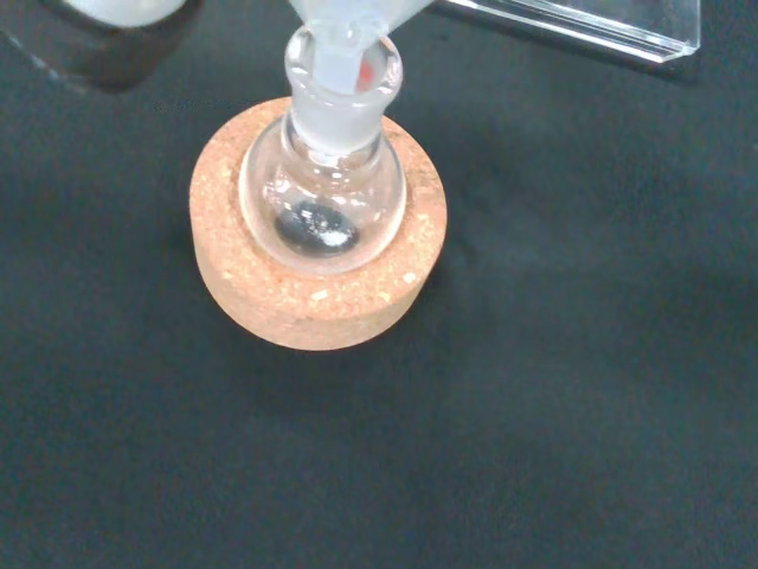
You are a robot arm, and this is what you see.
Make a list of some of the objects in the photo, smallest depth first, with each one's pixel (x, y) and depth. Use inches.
- clear glass flask: [322, 191]; 7.9 in
- round cork ring: [280, 305]; 8.0 in

